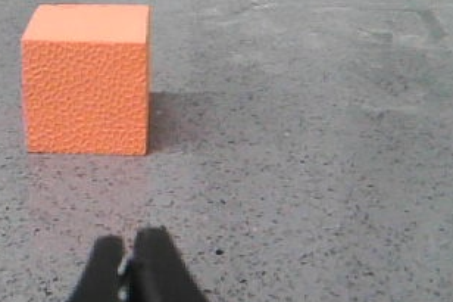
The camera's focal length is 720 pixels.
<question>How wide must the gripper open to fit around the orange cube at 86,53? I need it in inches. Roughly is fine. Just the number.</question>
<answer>2</answer>
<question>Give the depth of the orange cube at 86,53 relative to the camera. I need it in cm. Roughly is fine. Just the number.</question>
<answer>34</answer>
